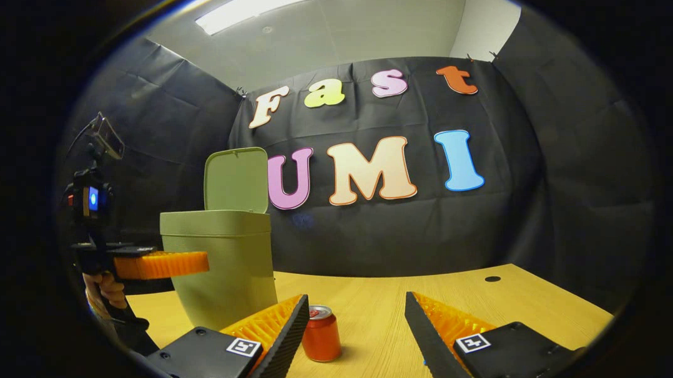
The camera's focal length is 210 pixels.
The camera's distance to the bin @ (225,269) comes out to 25.6 cm.
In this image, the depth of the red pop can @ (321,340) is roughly 20.9 cm.
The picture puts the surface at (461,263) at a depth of 61.5 cm.
